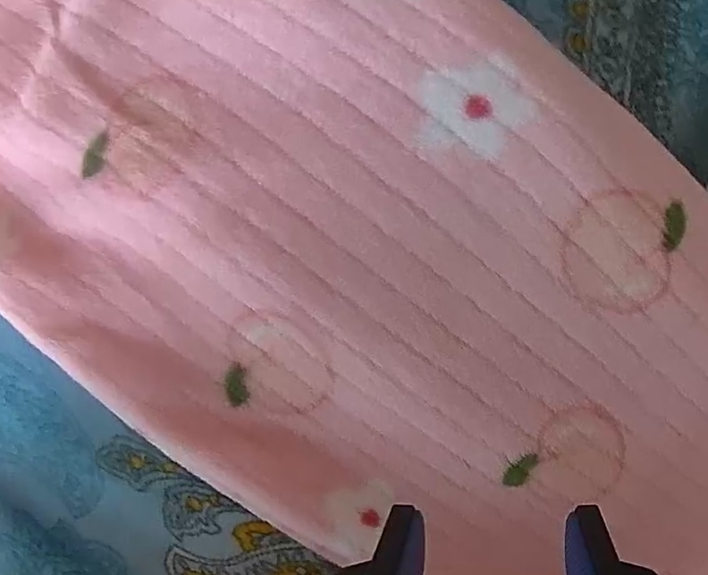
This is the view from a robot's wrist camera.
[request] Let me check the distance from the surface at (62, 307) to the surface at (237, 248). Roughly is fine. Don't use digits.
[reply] eighty-two millimetres
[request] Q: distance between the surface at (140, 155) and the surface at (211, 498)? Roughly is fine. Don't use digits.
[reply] one hundred fifty-two millimetres
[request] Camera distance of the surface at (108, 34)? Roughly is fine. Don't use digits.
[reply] one hundred ninety millimetres
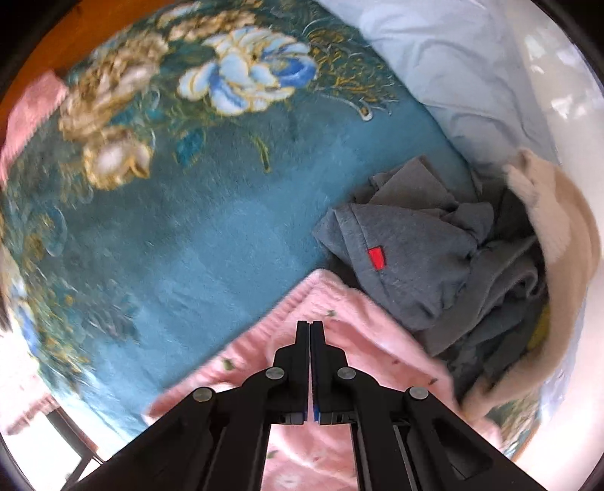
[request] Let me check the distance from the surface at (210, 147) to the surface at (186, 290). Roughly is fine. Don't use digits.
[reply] one hundred fifty-eight millimetres
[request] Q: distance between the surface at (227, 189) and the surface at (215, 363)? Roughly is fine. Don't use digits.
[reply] one hundred seventy-nine millimetres
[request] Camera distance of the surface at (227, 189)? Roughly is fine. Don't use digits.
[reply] two hundred twenty-six millimetres
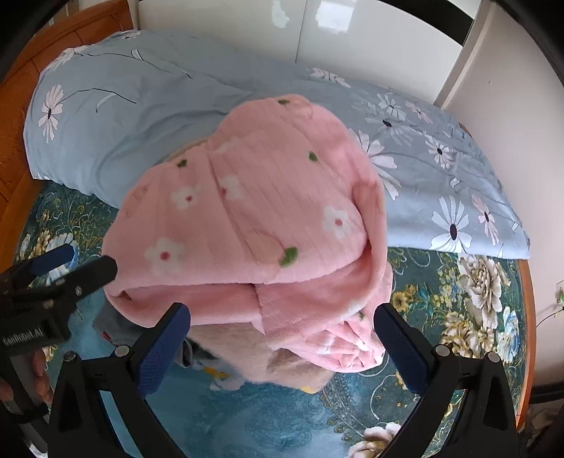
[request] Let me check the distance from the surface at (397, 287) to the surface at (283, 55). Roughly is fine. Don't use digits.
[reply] one thousand one hundred twenty-seven millimetres
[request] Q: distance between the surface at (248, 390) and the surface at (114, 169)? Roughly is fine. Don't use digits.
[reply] five hundred thirty-six millimetres
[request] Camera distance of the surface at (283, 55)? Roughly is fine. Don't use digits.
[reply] eight hundred three millimetres
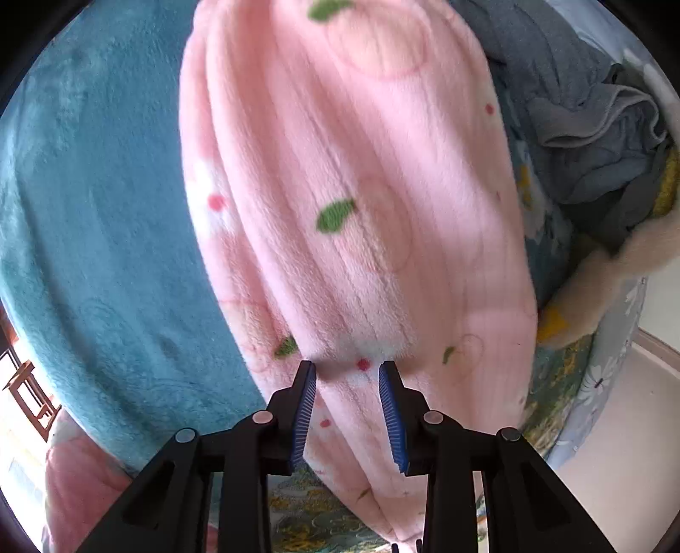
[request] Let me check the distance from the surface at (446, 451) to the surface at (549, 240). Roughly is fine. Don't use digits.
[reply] two hundred eighty-two millimetres
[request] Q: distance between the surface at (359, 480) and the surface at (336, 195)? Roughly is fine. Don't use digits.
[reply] two hundred fifteen millimetres
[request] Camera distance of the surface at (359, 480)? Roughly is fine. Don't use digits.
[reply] one hundred eighty-two millimetres
